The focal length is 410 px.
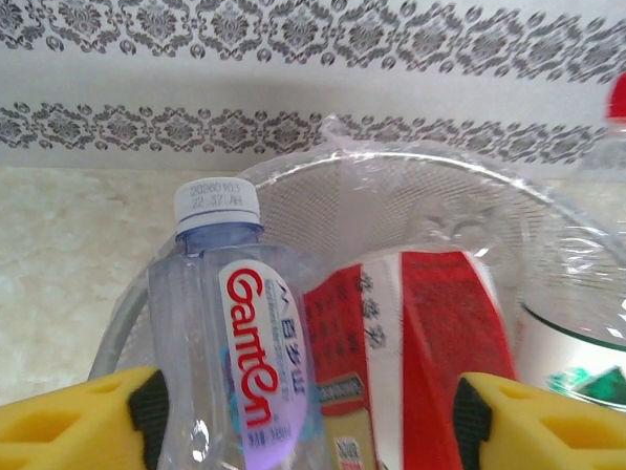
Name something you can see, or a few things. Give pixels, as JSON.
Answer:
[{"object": "clear Ganten bottle", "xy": [241, 362]}]

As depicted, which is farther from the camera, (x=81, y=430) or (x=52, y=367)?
(x=52, y=367)

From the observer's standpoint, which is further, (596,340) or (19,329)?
(19,329)

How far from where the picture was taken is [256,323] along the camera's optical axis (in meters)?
0.130

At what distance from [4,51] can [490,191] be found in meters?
0.408

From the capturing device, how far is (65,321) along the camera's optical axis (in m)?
0.413

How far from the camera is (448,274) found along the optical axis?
0.469 ft

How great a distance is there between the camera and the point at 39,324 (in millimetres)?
408

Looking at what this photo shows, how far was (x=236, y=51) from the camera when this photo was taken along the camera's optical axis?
37.3 centimetres

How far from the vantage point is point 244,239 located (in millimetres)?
146

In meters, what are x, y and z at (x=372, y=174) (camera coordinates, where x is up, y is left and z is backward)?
(0.031, -0.031, -0.213)

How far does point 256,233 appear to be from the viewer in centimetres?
15.1

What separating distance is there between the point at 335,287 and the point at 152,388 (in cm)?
7.3

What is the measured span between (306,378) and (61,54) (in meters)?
0.375

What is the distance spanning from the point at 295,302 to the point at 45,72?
37.4 centimetres

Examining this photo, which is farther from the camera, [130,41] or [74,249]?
[74,249]

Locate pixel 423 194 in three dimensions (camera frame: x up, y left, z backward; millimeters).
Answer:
(22, -59, -221)

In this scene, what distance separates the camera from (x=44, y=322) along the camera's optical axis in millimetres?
409
